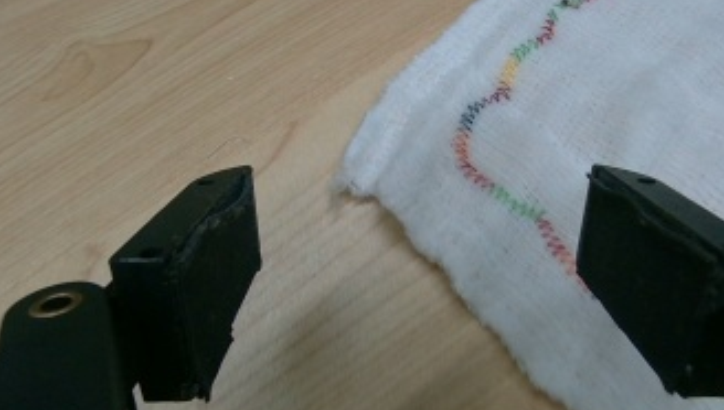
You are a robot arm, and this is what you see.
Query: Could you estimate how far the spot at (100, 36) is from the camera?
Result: ~171 millimetres
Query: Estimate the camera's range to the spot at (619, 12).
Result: ~163 millimetres
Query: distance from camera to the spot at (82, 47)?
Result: ~168 millimetres
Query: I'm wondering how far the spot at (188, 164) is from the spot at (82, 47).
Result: ~66 millimetres
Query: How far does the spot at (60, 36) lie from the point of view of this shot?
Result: ~172 millimetres
